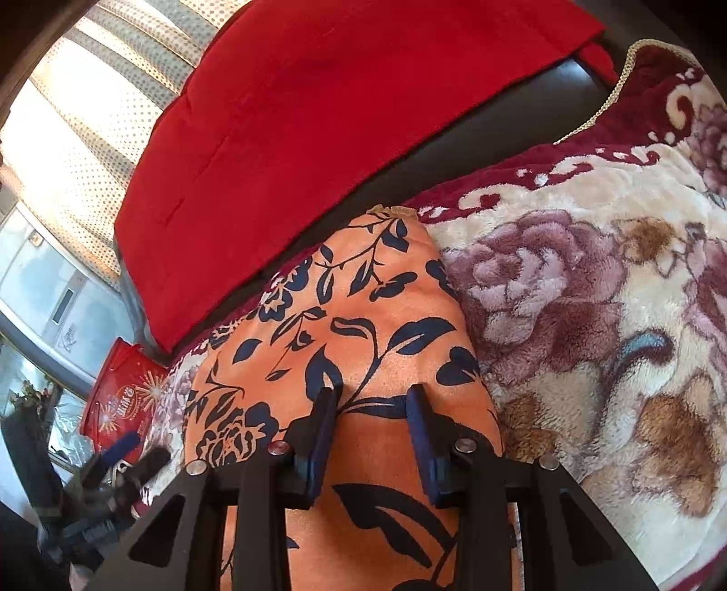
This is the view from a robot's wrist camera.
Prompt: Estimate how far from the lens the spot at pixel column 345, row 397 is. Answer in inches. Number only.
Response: 4.9

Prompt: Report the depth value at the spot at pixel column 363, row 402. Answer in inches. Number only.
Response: 4.7

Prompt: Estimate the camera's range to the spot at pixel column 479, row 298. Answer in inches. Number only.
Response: 6.5

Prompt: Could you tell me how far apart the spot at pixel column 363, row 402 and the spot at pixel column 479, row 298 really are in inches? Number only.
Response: 4.0

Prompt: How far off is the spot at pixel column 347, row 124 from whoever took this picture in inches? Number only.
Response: 11.9

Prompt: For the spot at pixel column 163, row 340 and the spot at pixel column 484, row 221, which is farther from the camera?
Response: spot at pixel column 163, row 340

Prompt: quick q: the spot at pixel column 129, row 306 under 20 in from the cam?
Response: no

